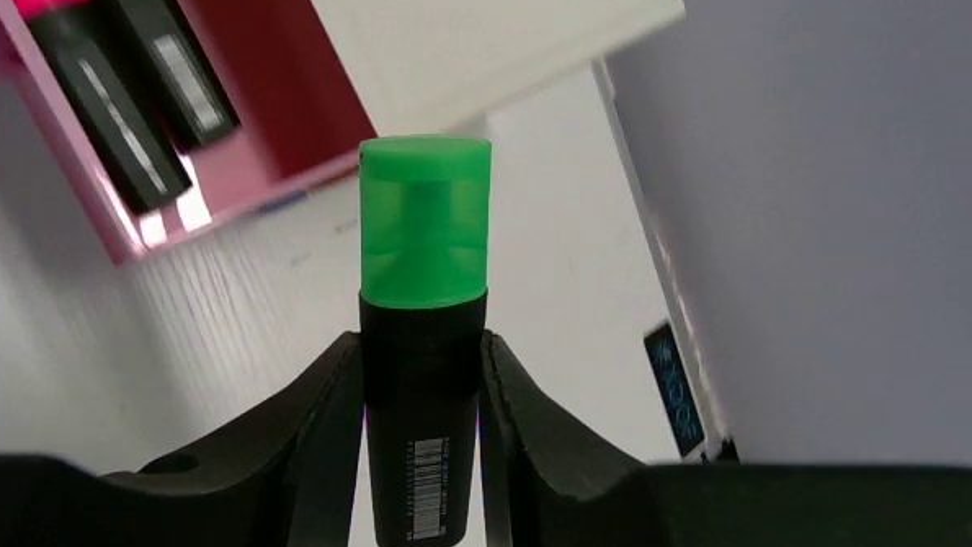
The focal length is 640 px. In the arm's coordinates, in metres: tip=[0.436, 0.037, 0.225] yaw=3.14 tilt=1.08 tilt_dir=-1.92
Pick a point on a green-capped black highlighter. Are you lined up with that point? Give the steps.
Green-capped black highlighter: pixel (423, 253)
Going straight down, the gripper lands at: (422, 350)
Error right in the image ~ -0.014 m
Error up in the image ~ 0.019 m
Image right, in the arm's axes = (cos(yaw), sin(yaw)) = (cos(3.14), sin(3.14)) = (-1.000, 0.002)
Image up, in the arm's axes = (-sin(yaw), cos(yaw)) = (-0.002, -1.000)
Move = error right * image right + error up * image up = -0.014 * (-1.000, 0.002) + 0.019 * (-0.002, -1.000) = (0.014, -0.019) m
New position = tip + move = (0.436, 0.037) + (0.014, -0.019) = (0.450, 0.018) m
Distance to move = sqrt(0.014**2 + (-0.019)**2) = 0.024 m
Lined up (within 0.02 m)? 0.024 >= 0.02, so no
